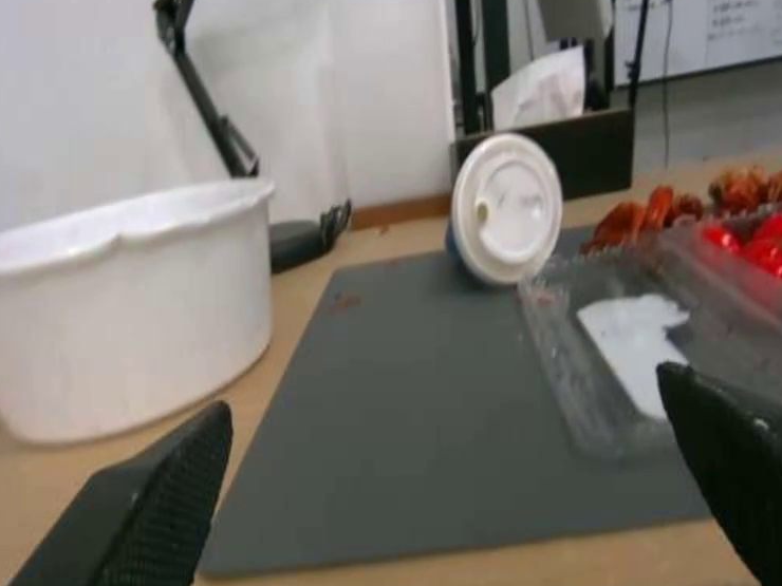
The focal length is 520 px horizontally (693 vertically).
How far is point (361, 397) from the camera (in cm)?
30.9
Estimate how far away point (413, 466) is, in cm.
24.2
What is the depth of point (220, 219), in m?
0.313
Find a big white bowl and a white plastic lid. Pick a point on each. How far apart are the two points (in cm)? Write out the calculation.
Big white bowl: pixel (108, 316), depth ≈ 29.2 cm
White plastic lid: pixel (509, 200), depth ≈ 40.6 cm
Gap in the image plane ≈ 26.3 cm
Depth gap = 40.6 − 29.2 = 11.4 cm
Total distance = √(gap in the image plane² + depth gap²) = √(26.3² + 11.4²) = 28.7 cm
